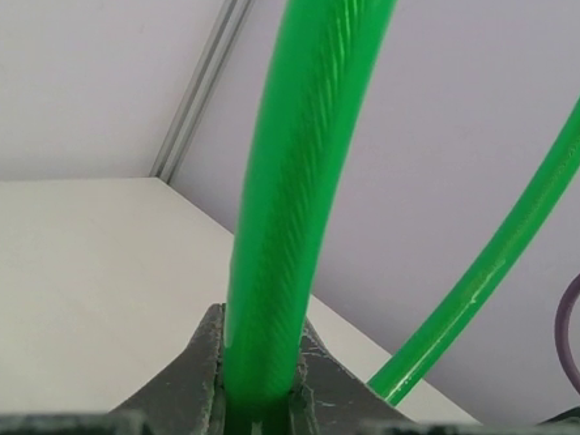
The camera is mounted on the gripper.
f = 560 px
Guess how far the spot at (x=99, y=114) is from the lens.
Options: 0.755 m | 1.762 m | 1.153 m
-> 0.755 m
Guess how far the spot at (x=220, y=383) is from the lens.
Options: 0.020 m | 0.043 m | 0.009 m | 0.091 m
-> 0.091 m
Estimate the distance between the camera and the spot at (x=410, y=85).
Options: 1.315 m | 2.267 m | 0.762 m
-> 0.762 m
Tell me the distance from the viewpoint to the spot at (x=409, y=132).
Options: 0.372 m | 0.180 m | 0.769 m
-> 0.769 m
